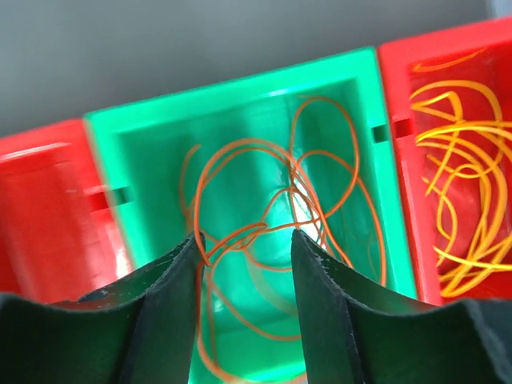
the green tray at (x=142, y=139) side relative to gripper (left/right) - left
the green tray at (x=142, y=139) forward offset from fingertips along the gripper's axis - 0.03 metres
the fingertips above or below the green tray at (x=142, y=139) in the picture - below
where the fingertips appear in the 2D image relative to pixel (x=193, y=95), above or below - below
